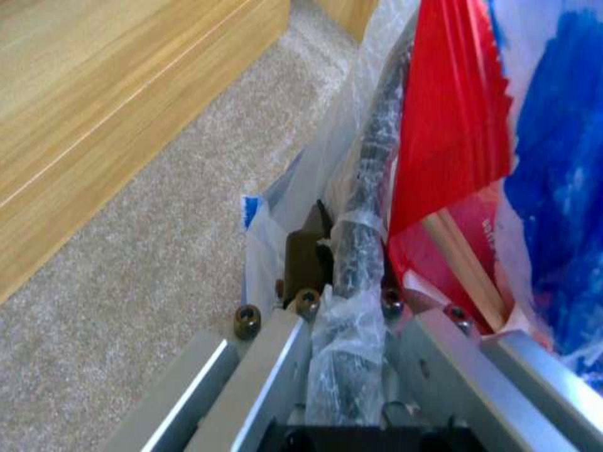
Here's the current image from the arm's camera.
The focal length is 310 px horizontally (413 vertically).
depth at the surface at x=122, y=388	12.8 in
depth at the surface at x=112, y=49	13.5 in
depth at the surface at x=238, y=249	15.7 in
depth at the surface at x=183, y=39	14.6 in
